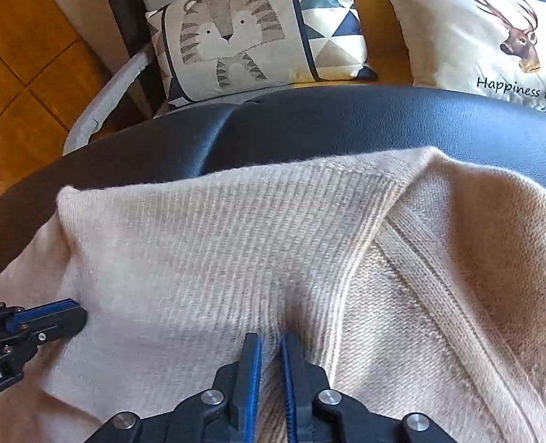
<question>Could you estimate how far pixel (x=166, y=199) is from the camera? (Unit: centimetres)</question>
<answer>The distance from the camera to pixel (x=166, y=199) comes out to 17.9 centimetres.</answer>
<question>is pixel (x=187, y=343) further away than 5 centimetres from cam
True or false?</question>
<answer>True</answer>
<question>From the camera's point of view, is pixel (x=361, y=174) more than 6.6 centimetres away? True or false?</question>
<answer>True</answer>
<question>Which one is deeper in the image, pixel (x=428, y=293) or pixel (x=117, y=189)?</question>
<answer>Of the pair pixel (x=117, y=189) and pixel (x=428, y=293), the one farther out is pixel (x=117, y=189).</answer>
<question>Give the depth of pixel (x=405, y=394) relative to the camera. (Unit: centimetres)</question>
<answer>Along the camera's viewing axis, pixel (x=405, y=394) is 9.5 centimetres out.</answer>
